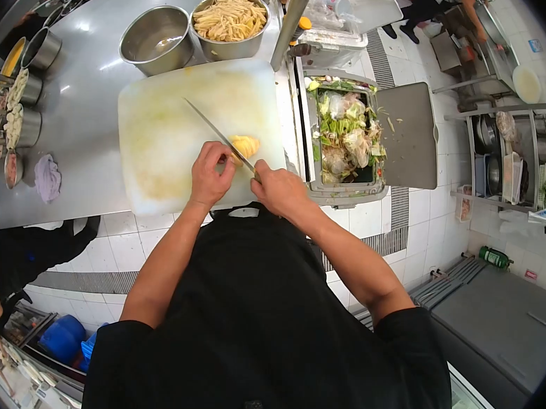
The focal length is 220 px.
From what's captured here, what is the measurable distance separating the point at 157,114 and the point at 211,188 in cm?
23.1

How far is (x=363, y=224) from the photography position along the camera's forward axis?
60.35 inches

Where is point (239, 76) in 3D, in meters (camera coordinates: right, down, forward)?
(-0.074, -0.298, 0.431)

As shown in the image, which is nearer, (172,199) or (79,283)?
(172,199)

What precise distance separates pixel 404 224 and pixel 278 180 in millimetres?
1728

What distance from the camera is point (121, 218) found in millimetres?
1264

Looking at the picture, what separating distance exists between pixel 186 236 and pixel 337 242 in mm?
272

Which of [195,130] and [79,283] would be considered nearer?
[195,130]

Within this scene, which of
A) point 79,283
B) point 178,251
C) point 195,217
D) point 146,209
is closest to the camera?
point 178,251

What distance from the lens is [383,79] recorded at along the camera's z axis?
4.698ft

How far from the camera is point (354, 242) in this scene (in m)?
0.346

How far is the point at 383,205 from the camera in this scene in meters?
1.547

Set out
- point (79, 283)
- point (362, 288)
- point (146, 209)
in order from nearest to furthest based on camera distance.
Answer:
point (362, 288) → point (146, 209) → point (79, 283)

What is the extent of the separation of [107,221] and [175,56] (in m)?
1.406

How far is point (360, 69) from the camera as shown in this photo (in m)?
1.354

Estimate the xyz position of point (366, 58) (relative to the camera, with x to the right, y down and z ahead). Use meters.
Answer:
(0.784, -1.196, 1.341)

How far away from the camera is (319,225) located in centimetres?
35.5

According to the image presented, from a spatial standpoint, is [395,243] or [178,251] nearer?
[178,251]

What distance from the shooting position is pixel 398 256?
169.0 centimetres

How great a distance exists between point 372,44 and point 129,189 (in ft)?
6.960

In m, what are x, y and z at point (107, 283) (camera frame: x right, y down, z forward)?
(-1.442, 0.698, 1.365)

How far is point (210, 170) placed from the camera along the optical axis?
394mm

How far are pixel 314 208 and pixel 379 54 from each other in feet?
6.229
